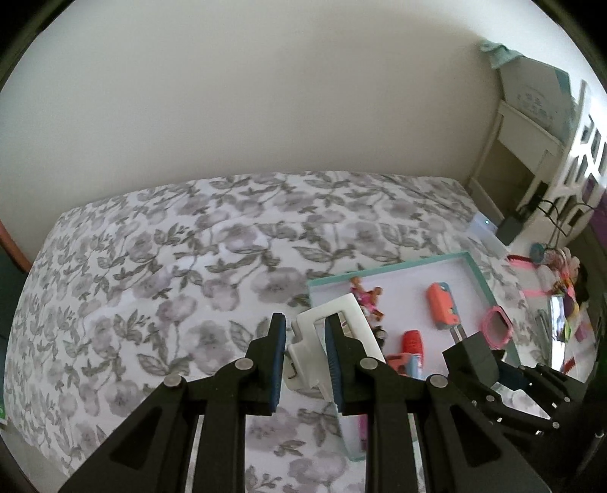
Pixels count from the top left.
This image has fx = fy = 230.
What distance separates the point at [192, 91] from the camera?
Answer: 35.5 cm
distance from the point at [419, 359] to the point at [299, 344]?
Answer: 20.0 cm
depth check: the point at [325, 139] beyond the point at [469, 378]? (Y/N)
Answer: Y
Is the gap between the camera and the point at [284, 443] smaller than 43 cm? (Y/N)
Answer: Y
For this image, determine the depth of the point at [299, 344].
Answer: 11.8 cm
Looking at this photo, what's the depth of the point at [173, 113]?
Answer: 38.1 cm
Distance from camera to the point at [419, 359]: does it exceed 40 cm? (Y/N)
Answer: N
